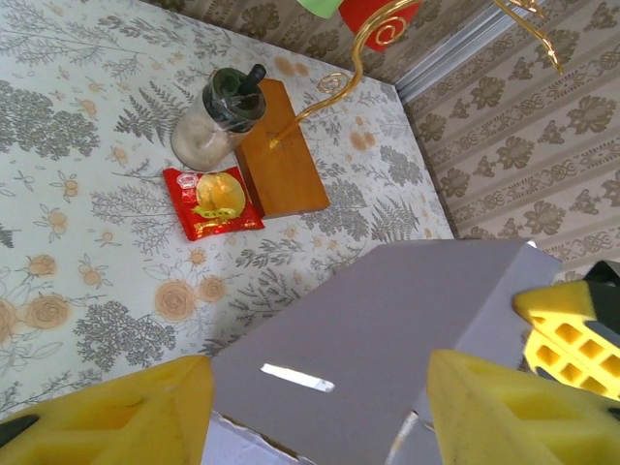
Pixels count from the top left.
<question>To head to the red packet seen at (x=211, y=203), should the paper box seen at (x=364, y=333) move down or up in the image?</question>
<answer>up</answer>
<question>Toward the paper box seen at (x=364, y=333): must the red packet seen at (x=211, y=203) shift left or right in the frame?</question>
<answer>right</answer>
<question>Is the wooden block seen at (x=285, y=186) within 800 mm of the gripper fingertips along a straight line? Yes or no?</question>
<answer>yes</answer>
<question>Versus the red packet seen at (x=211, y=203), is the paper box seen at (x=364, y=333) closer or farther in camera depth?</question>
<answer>closer</answer>
